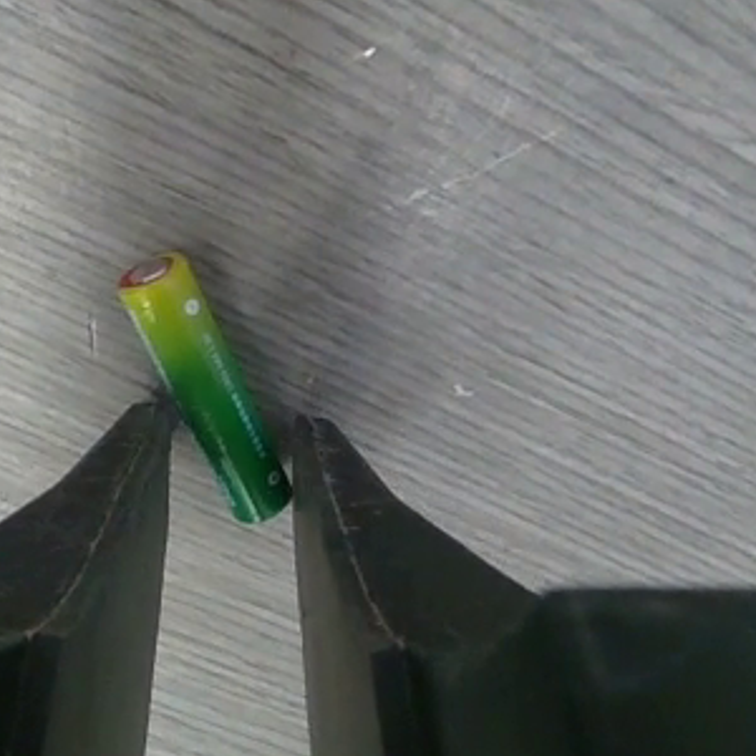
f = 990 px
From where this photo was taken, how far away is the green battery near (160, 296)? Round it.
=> 13 cm
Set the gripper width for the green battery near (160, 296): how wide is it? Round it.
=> 1 cm
